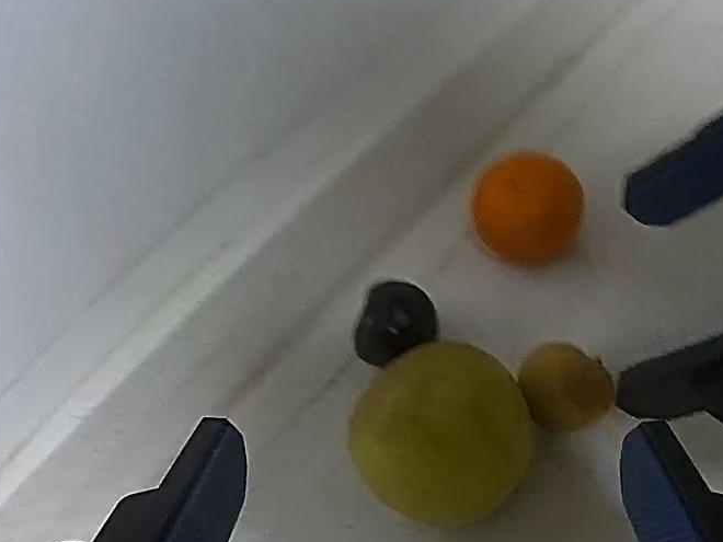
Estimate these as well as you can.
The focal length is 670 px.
[INFO] the large green round fruit located at 442,424 - width: 4.5 cm
